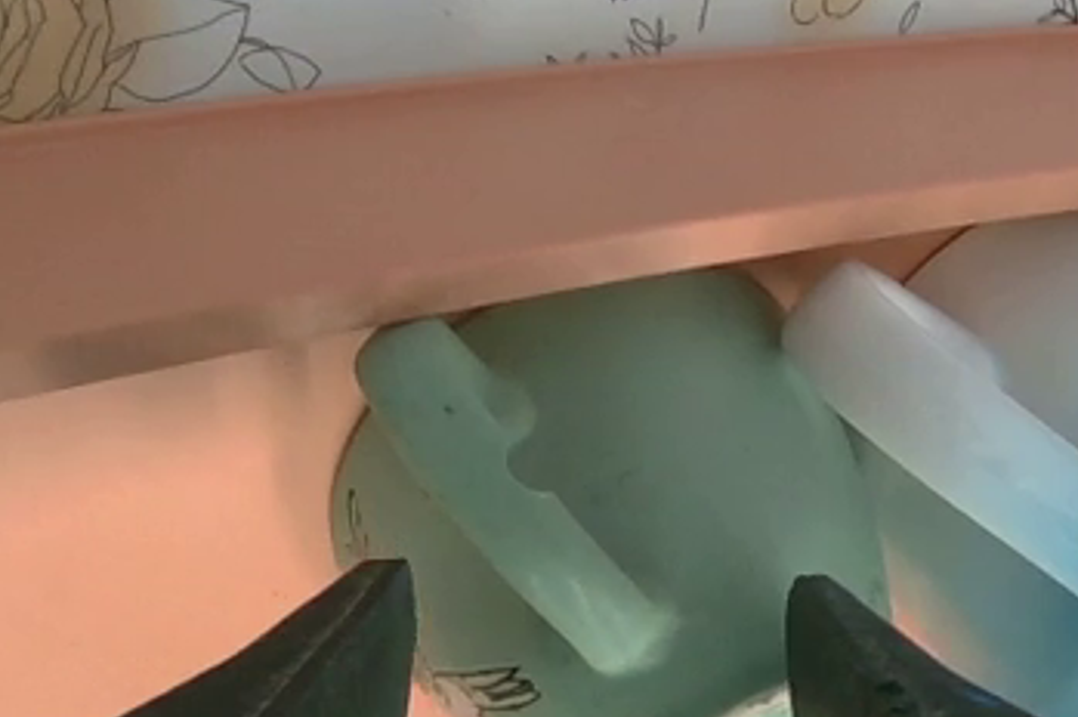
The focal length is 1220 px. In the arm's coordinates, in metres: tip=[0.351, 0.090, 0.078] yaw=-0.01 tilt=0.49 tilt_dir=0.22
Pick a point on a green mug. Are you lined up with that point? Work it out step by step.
Green mug: at (606, 474)
Spot straight below the gripper: (595, 593)
Error right in the picture ≈ 0.006 m
Error up in the picture ≈ 0.010 m
Picture right, in the arm's axes = (cos(yaw), sin(yaw)) = (cos(-0.01), sin(-0.01)) = (1.000, -0.010)
Picture up, in the arm's axes = (-sin(yaw), cos(yaw)) = (0.010, 1.000)
Move = error right * picture right + error up * picture up = 0.006 * (1.000, -0.010) + 0.010 * (0.010, 1.000) = (0.006, 0.010) m
New position = tip + move = (0.351, 0.090) + (0.006, 0.010) = (0.357, 0.100) m
Distance to move = sqrt(0.006^2 + 0.010^2) = 0.012 m
Lined up (within 0.02 m)? 0.012 < 0.02, so yes
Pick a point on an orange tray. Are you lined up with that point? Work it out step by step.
Orange tray: at (1, 397)
Spot straight below the gripper: (595, 593)
Error right in the picture ≈ -0.055 m
Error up in the picture ≈ 0.034 m
Picture right, in the arm's axes = (cos(yaw), sin(yaw)) = (cos(-0.01), sin(-0.01)) = (1.000, -0.010)
Picture up, in the arm's axes = (-sin(yaw), cos(yaw)) = (0.010, 1.000)
Move = error right * picture right + error up * picture up = -0.055 * (1.000, -0.010) + 0.034 * (0.010, 1.000) = (-0.055, 0.035) m
New position = tip + move = (0.351, 0.090) + (-0.055, 0.035) = (0.296, 0.125) m
Distance to move = sqrt((-0.055)^2 + 0.035^2) = 0.065 m
Lined up (within 0.02 m)? 0.065 >= 0.02, so no
